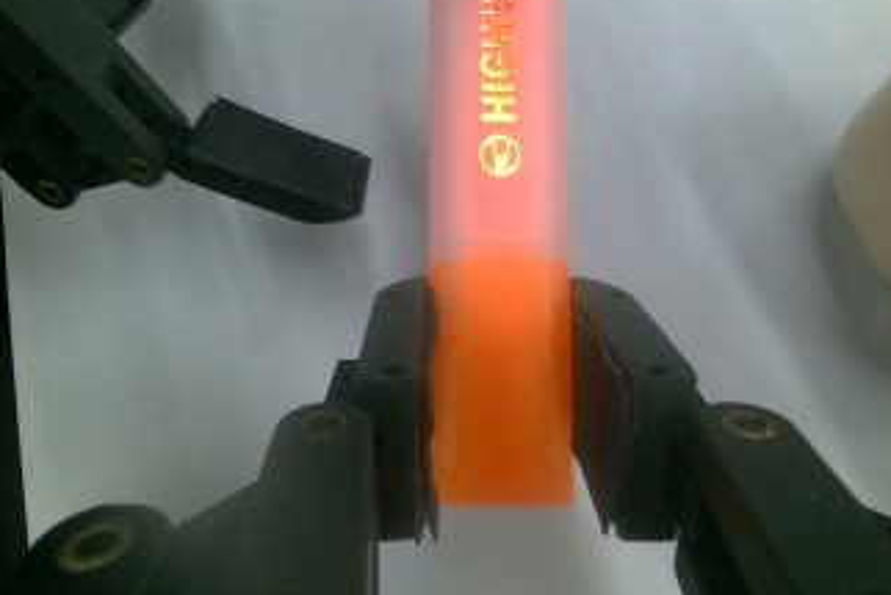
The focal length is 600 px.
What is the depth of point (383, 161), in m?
0.182
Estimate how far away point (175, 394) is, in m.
0.171
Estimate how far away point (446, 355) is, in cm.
8.5
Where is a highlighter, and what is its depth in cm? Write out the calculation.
Position in the image: (499, 275)
Endpoints: (432, 233), (565, 231)
Size in the image = sqrt((565 - 432)**2 + (233 - 231)**2) = 133 px
Actual size ~ 1.9 cm
Distance = focal length * actual size / size in the image = 600 * 1.9 / 133 = 8.6 cm
